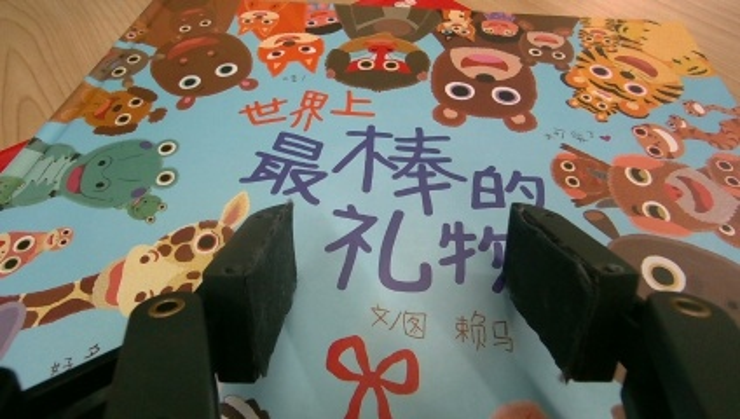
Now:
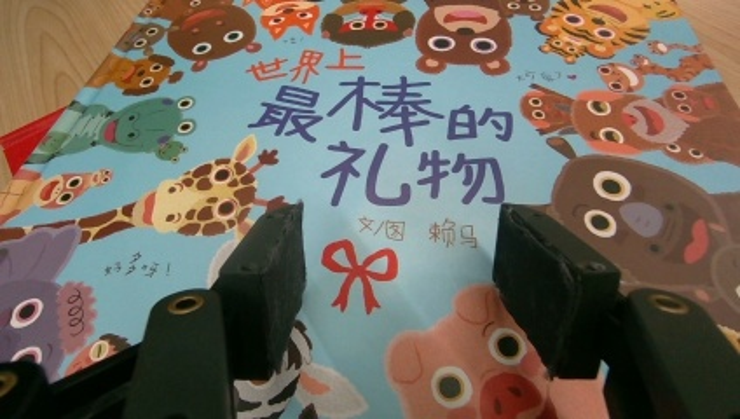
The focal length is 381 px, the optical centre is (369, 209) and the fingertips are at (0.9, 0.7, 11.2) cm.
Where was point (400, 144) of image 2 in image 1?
[418, 211]
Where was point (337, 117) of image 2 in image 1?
[344, 175]
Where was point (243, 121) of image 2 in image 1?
[234, 174]
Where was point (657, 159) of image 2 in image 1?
[710, 243]
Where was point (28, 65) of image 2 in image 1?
out of view
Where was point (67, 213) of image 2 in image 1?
[10, 286]
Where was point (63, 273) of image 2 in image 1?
out of view
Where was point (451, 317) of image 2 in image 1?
out of view
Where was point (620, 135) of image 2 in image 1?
[665, 211]
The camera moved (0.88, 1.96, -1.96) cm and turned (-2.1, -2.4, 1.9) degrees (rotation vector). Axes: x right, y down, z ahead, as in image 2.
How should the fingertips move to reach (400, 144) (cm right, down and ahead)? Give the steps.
Same point in image 1: (418, 211)
Lens distortion: small
Without the rotation = (418, 211) rotated by (2.1, 2.4, -1.9) degrees = (434, 195)
Parallax in y = 195 - 144 = 51 px
Pixels from centre = 195 - 209 = -14 px
Depth = (focal length * move down - pixels from centre * move ahead) / parallax = (381 * 1.96 - (-14) * (-1.96)) / 51 = (746.76 - 27.44) / 51 = 719.32 / 51 = 14.1 cm
Right of the camera = (x - centre x) * depth / focal length = (400 - 369) * 14.1 / 381 = 1.1 cm
Down from the camera = (y - centre y) * depth / focal length = (144 - 209) * 14.1 / 381 = -2.4 cm
Offset = (right, down, depth) - fingertips = (1.1, -2.4, 14.1) - (0.9, 0.7, 11.2) = (0.2, -3.1, 2.9) cm
Would closing now pinch that exact spot? no
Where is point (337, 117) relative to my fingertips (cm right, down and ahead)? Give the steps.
Same point in image 1: (344, 175)
Lens distortion: small
Without the rotation = (344, 175) rotated by (2.1, 2.4, -1.9) degrees = (359, 162)
Parallax in y = 162 - 117 = 45 px
Pixels from centre = 162 - 209 = -47 px
Depth = (focal length * move down - pixels from centre * move ahead) / parallax = (381 * 1.96 - (-47) * (-1.96)) / 45 = (746.76 - 92.12) / 45 = 654.64 / 45 = 14.5 cm
Right of the camera = (x - centre x) * depth / focal length = (337 - 369) * 14.5 / 381 = -1.2 cm
Down from the camera = (y - centre y) * depth / focal length = (117 - 209) * 14.5 / 381 = -3.5 cm
Offset = (right, down, depth) - fingertips = (-1.2, -3.5, 14.5) - (0.9, 0.7, 11.2) = (-2.1, -4.2, 3.3) cm
Would closing now pinch that exact spot? no
